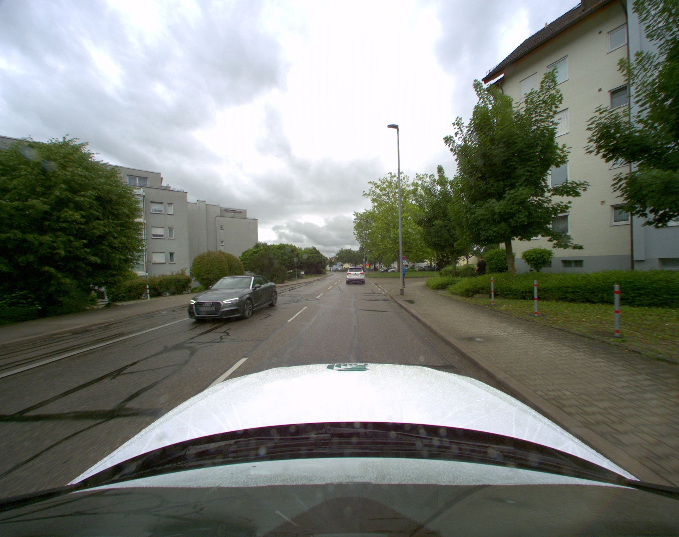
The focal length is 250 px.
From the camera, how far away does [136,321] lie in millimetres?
8888

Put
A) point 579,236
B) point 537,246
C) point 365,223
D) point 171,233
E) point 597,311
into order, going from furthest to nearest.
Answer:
point 365,223 > point 171,233 > point 537,246 > point 579,236 > point 597,311

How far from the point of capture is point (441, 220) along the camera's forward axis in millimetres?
16676

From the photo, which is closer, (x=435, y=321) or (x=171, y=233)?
(x=435, y=321)

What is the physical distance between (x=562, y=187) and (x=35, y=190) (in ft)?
64.5

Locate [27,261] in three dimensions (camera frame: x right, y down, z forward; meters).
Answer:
(-11.30, -0.21, 9.06)

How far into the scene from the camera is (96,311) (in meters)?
11.0

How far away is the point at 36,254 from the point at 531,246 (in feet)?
77.1

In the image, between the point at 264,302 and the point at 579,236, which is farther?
the point at 579,236

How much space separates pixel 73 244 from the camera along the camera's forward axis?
9.97 meters

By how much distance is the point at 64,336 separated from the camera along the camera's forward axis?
7.15m

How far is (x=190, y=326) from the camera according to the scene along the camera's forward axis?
731 cm

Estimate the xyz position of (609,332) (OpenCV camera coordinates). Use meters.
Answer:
(4.97, 1.21, 4.76)

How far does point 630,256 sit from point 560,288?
25.1 ft

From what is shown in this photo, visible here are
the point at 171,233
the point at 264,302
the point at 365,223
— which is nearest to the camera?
the point at 264,302

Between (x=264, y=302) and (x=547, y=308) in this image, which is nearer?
(x=547, y=308)

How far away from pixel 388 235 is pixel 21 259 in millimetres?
40222

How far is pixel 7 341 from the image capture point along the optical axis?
6496 mm

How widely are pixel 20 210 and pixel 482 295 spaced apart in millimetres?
17585

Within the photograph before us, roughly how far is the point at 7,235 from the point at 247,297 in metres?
8.31

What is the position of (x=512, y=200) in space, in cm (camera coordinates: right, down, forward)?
(598, -231, 904)

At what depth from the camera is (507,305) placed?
26.2 ft

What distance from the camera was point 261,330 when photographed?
6.40m
